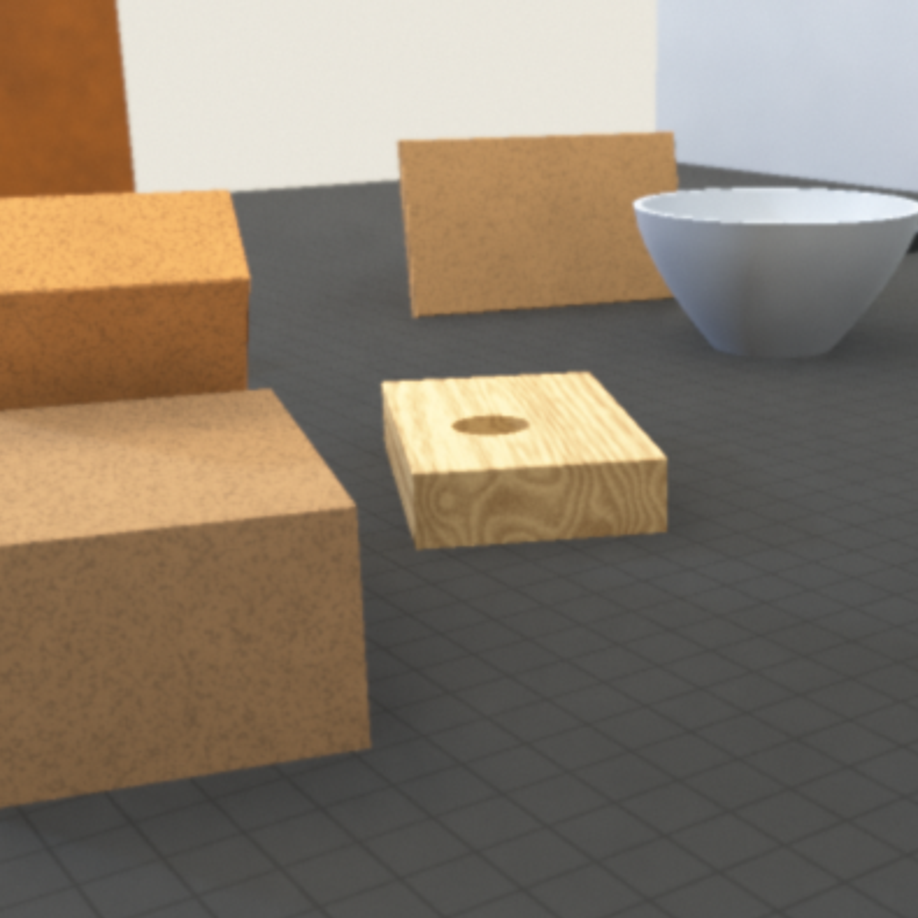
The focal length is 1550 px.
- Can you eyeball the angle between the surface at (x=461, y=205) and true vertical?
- 12°
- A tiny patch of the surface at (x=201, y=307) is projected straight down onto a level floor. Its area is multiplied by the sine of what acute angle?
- 34°
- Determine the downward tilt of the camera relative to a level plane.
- 16°
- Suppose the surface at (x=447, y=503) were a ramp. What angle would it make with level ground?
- 90°
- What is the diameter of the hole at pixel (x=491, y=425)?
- 2.2 cm
